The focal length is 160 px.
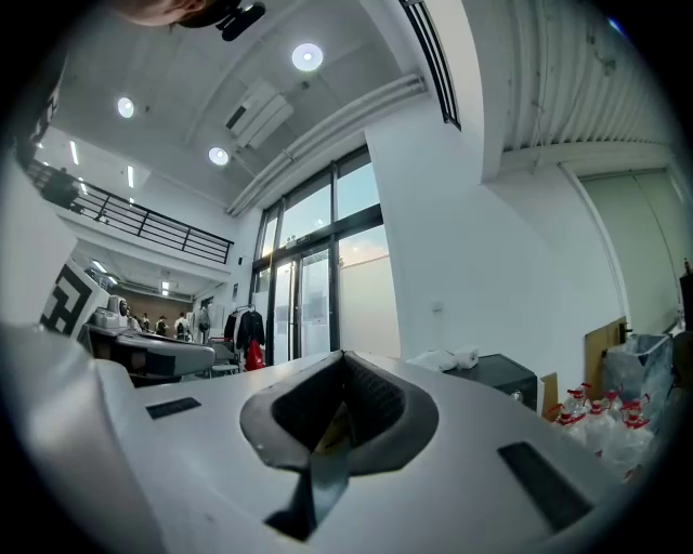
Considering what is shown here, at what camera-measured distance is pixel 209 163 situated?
3.447m

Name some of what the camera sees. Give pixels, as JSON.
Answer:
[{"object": "machine", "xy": [505, 379]}]

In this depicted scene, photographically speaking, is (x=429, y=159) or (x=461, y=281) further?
(x=429, y=159)

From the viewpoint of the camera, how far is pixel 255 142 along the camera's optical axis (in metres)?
3.002

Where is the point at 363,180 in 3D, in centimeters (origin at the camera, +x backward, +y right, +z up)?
(-260.9, 31.1, 161.0)

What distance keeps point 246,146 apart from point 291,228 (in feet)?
9.012

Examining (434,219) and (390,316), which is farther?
(390,316)

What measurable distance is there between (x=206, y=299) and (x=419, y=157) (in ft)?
26.044

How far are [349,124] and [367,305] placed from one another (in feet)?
11.047

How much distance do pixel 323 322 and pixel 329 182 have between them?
105.98 inches

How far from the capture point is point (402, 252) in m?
1.630

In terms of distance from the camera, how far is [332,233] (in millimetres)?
2543

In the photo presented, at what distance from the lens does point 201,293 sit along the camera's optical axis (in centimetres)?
597.9

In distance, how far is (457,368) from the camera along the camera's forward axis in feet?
2.212

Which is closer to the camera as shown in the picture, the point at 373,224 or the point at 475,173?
the point at 475,173

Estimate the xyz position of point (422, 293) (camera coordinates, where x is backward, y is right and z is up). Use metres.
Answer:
(-1.427, 0.718, -0.193)

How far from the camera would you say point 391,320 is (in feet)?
5.996

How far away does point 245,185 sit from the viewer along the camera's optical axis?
14.070ft
